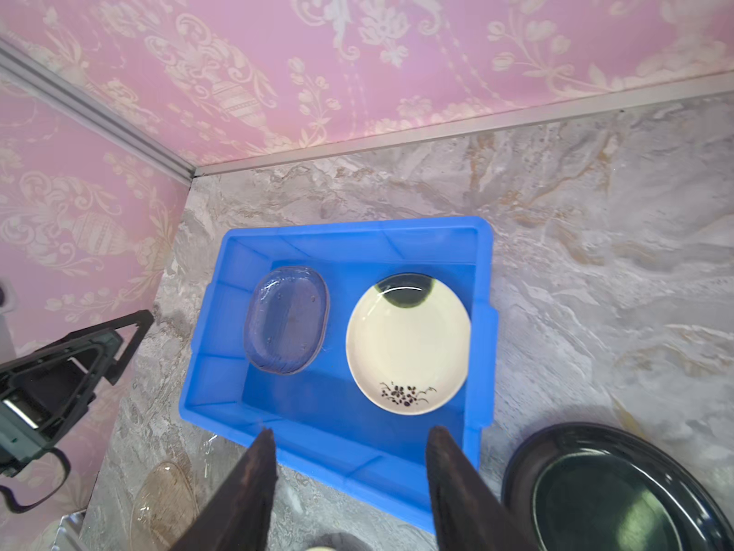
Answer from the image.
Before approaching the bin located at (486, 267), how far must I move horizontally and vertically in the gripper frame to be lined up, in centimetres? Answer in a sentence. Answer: To line the gripper up with the bin located at (486, 267) in its own frame, it should move 11.8 centimetres to the right and 2.9 centimetres down.
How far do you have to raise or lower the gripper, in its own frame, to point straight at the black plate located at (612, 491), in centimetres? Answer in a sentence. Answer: The gripper's vertical error to the black plate located at (612, 491), expressed in its own frame, is 18.3 centimetres down.
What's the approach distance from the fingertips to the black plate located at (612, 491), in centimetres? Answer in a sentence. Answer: The axial distance from the jaws to the black plate located at (612, 491) is 9.3 centimetres.
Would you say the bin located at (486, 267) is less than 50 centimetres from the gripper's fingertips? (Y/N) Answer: Y.
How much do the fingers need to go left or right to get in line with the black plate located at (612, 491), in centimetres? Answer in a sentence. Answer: Relative to the jaws, the side-to-side position of the black plate located at (612, 491) is 22.1 centimetres to the right.
